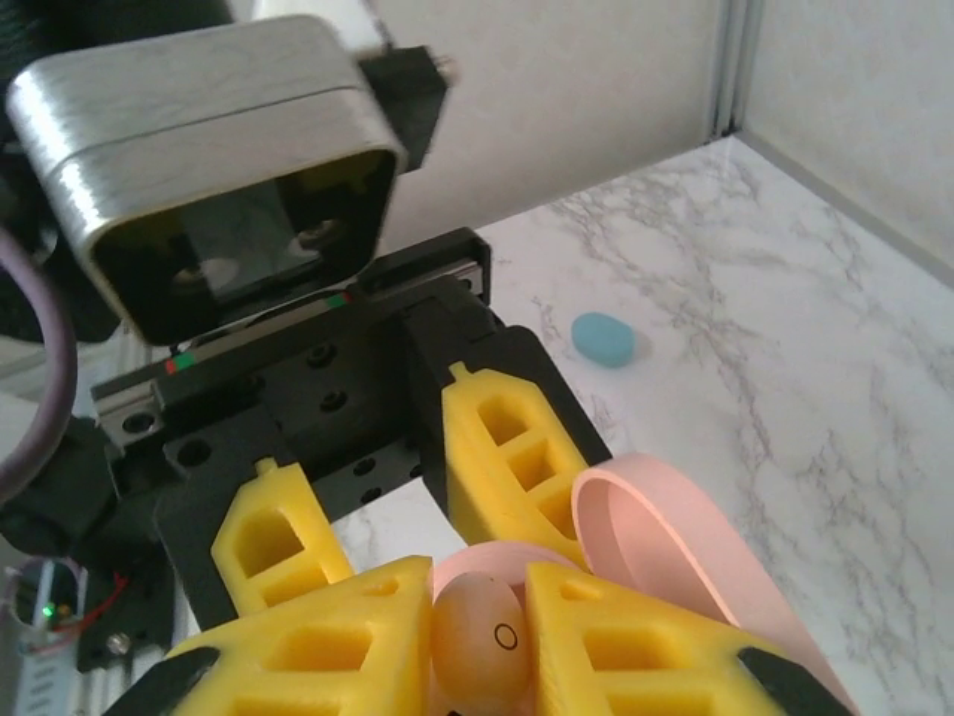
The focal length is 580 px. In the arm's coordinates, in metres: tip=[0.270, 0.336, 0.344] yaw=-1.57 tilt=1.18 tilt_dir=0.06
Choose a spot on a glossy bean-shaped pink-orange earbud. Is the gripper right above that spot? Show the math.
Glossy bean-shaped pink-orange earbud: pixel (479, 625)
Going straight down, the gripper lands at: (485, 579)
Error right in the picture ≈ 0.000 m
Error up in the picture ≈ -0.008 m
Picture right, in the arm's axes = (cos(yaw), sin(yaw)) = (cos(-1.57), sin(-1.57)) = (0.001, -1.000)
Picture up, in the arm's axes = (-sin(yaw), cos(yaw)) = (1.000, 0.001)
Move = error right × picture right + error up × picture up = 0.000 × (0.001, -1.000) + (-0.008) × (1.000, 0.001) = (-0.008, 0.000) m
Target = tip + move = (0.270, 0.336) + (-0.008, 0.000) = (0.262, 0.336) m
Length of the move = √((-0.008)² + 0.000²) = 0.008 m
Lined up (within 0.02 m)? 0.008 < 0.02, so yes
